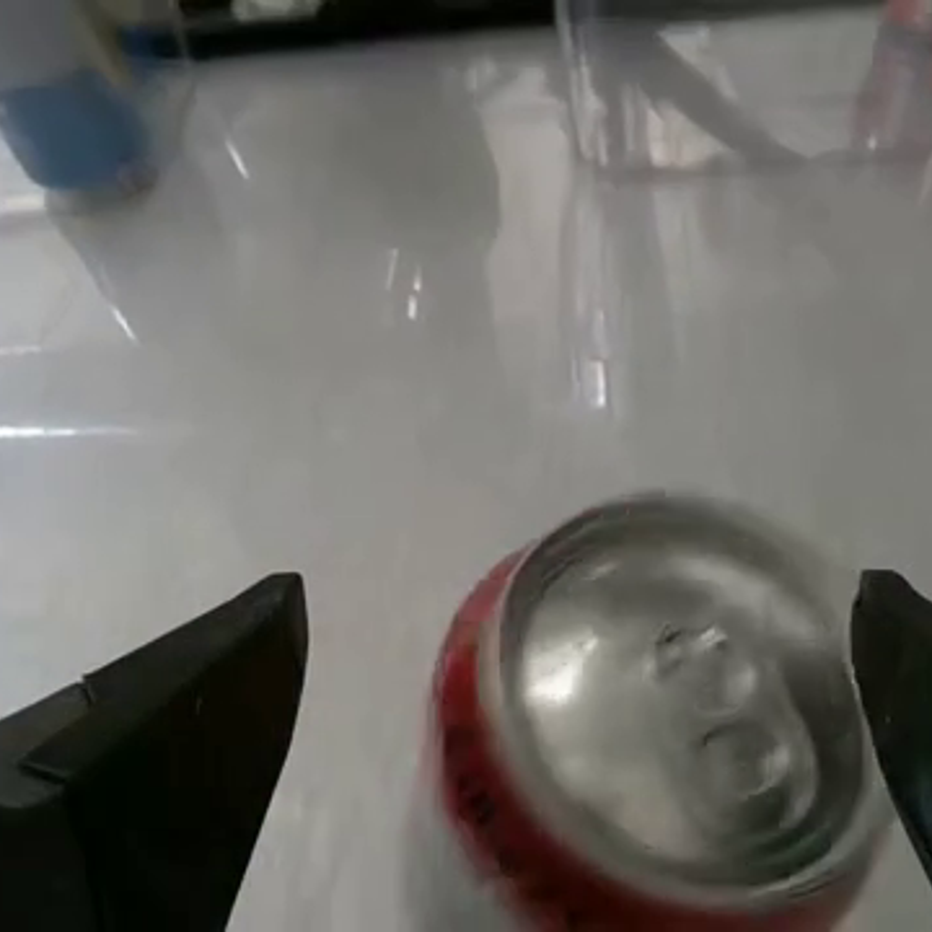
If you want to line up with the can at (37, 50), is it a left or a right move? Reply in plain English.
Answer: From the hand's current position, the can at (37, 50) is to the left.
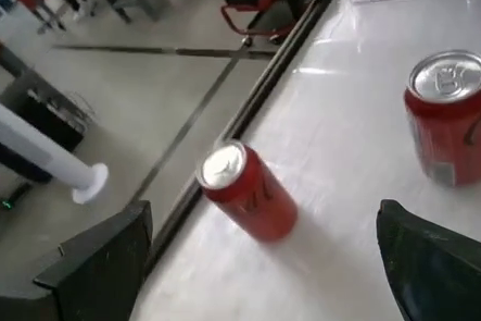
If you want to line up with the red can at (452, 94), is it a left or a right move? Reply in plain English.
Answer: From the hand's current position, the red can at (452, 94) is to the right.
